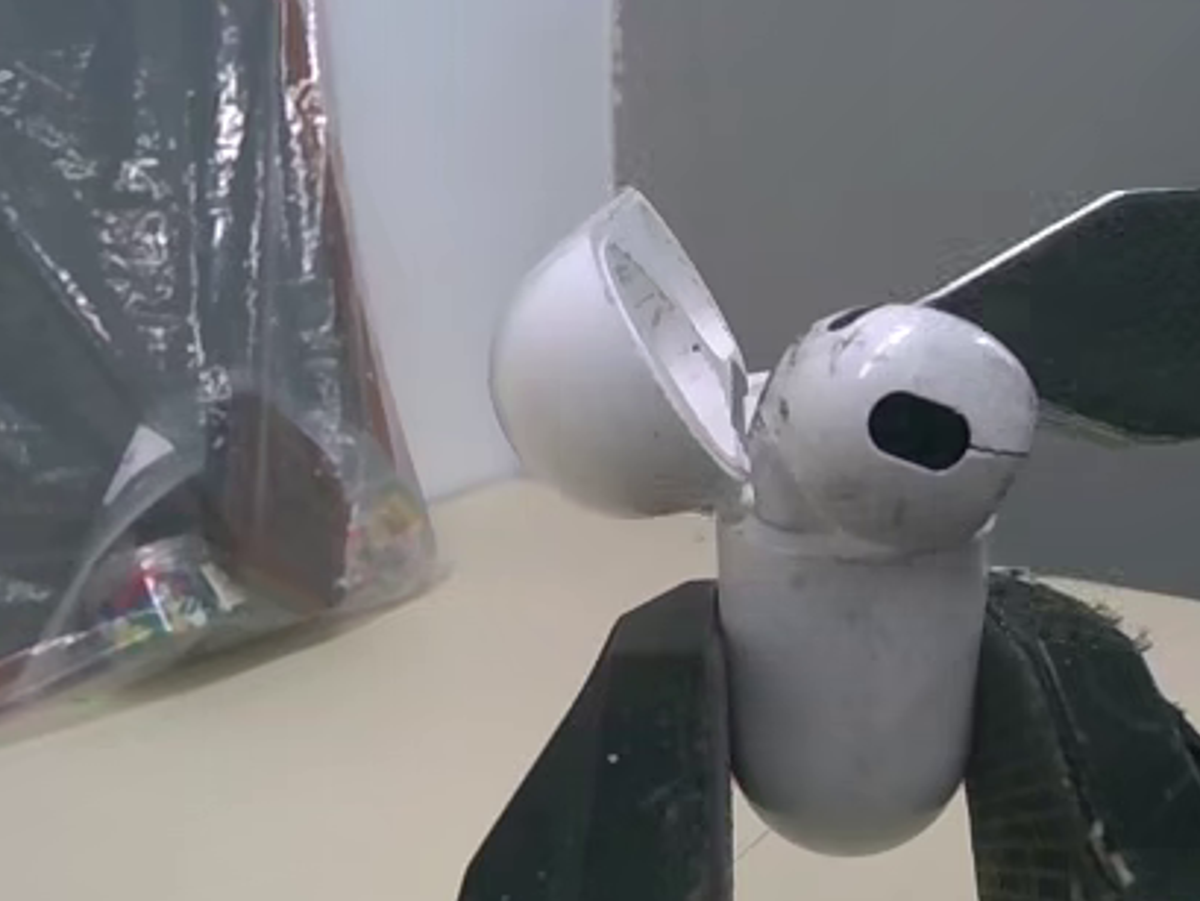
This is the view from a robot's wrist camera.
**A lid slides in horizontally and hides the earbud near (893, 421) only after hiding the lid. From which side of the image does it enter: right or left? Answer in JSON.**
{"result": "left"}

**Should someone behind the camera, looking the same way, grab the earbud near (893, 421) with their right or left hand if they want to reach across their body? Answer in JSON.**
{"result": "left"}

